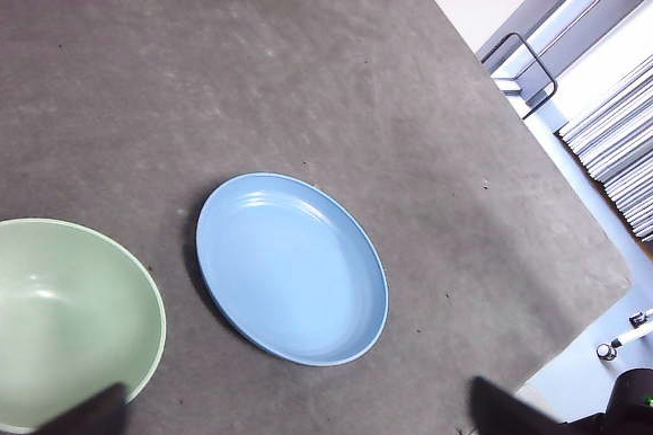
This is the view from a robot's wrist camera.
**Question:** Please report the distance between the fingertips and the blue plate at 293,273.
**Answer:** About 36.0 centimeters

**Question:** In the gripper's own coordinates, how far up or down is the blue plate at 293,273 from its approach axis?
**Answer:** Down 10.0 centimeters

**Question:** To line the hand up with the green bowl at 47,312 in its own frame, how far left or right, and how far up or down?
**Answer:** Left 17.6 centimeters, down 8.1 centimeters

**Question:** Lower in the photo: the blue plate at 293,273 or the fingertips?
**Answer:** The fingertips

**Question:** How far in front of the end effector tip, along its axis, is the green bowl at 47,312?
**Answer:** About 21.9 centimeters

